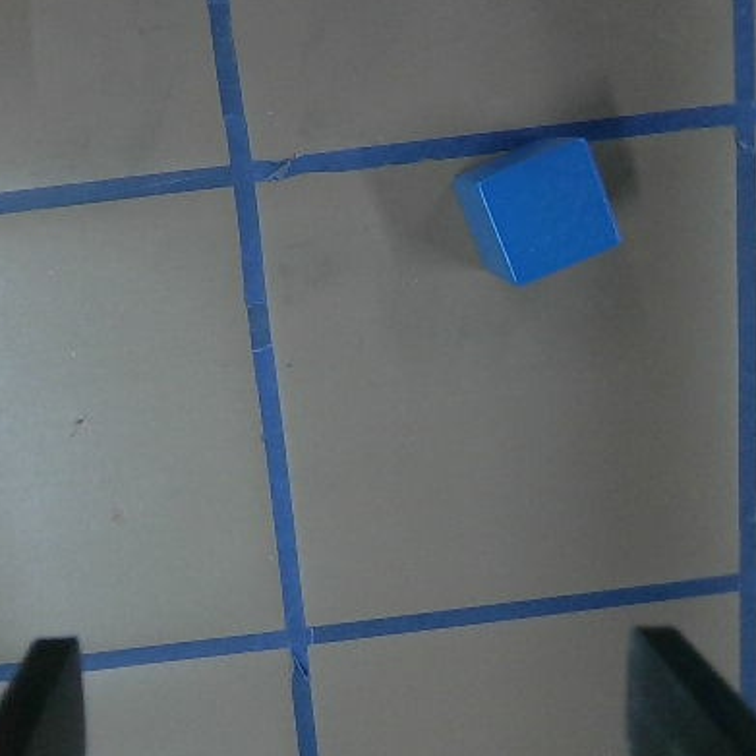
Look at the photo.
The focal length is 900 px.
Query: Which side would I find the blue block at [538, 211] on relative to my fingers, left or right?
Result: right
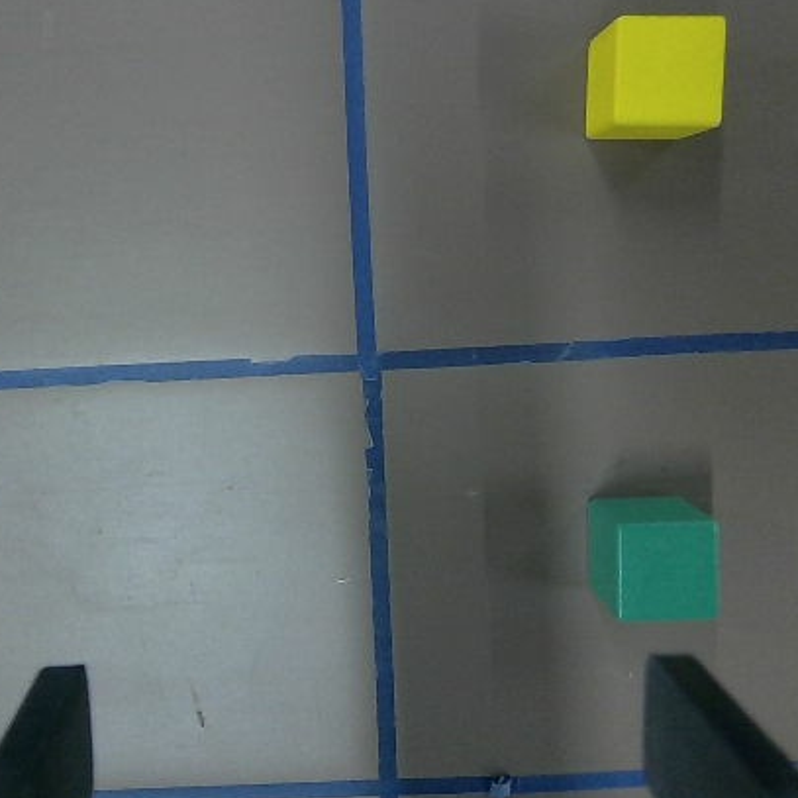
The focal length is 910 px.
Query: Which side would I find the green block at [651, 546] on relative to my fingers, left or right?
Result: right
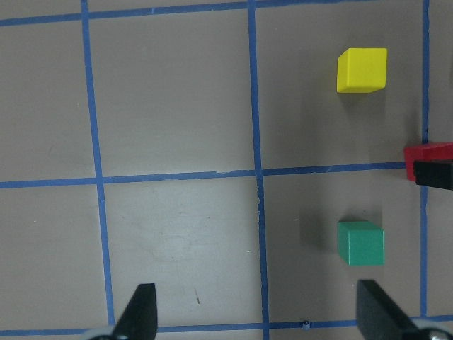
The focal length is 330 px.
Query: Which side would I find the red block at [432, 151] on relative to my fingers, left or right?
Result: right
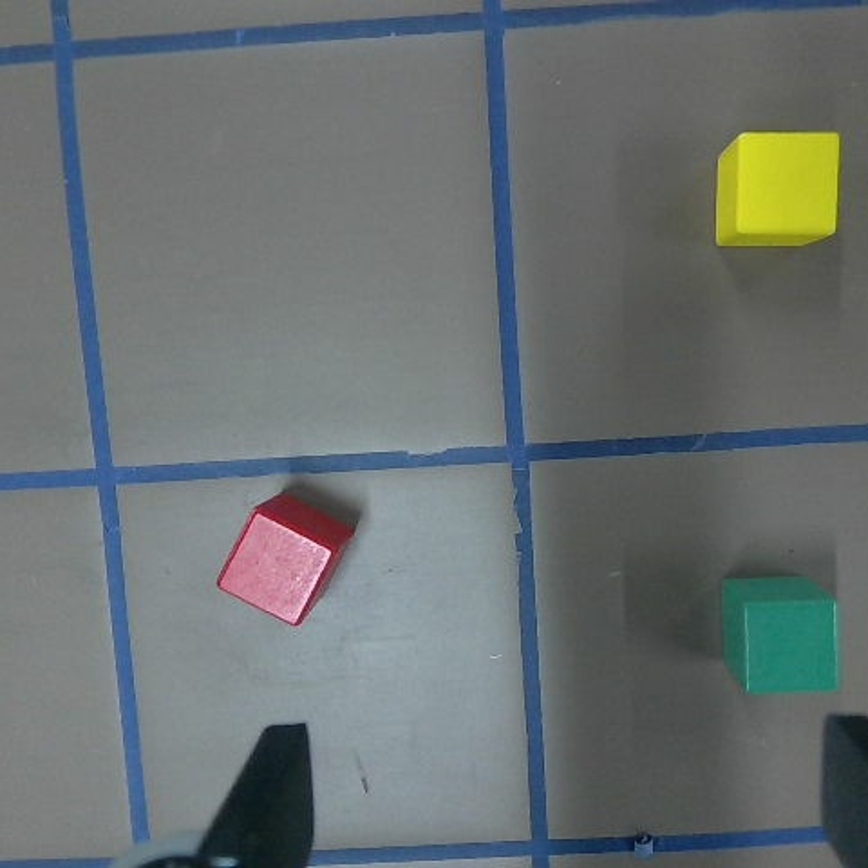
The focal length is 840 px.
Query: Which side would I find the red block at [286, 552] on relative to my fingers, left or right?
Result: left
